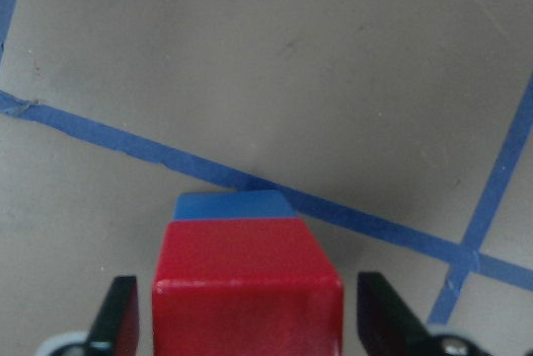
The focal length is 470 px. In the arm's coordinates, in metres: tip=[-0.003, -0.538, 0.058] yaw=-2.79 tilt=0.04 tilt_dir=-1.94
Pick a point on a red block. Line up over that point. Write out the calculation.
Red block: pixel (245, 306)
Spot straight below the gripper: (246, 296)
Error right in the picture ≈ -0.003 m
Error up in the picture ≈ 0.013 m (measured parallel to the ground, though from here the point appears below the landing spot)
Picture right, in the arm's axes = (cos(yaw), sin(yaw)) = (cos(-2.79), sin(-2.79)) = (-0.939, -0.344)
Picture up, in the arm's axes = (-sin(yaw), cos(yaw)) = (0.344, -0.939)
Move = error right × picture right + error up × picture up = -0.003 × (-0.939, -0.344) + 0.013 × (0.344, -0.939) = (0.007, -0.011) m
New position = tip + move = (-0.003, -0.538) + (0.007, -0.011) = (0.004, -0.549) m
Length of the move = √(0.007² + (-0.011)²) = 0.013 m
Already lined up (within 0.02 m)? 0.013 < 0.02, so yes
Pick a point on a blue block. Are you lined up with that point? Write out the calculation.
Blue block: pixel (235, 204)
Spot straight below the gripper: (246, 296)
Error right in the picture ≈ -0.001 m
Error up in the picture ≈ 0.023 m
Picture right, in the arm's axes = (cos(yaw), sin(yaw)) = (cos(-2.79), sin(-2.79)) = (-0.939, -0.344)
Picture up, in the arm's axes = (-sin(yaw), cos(yaw)) = (0.344, -0.939)
Move = error right × picture right + error up × picture up = -0.001 × (-0.939, -0.344) + 0.023 × (0.344, -0.939) = (0.009, -0.021) m
New position = tip + move = (-0.003, -0.538) + (0.009, -0.021) = (0.006, -0.559) m
Length of the move = √(0.009² + (-0.021)²) = 0.023 m
Lined up (within 0.02 m)? 0.023 ≥ 0.02, so no
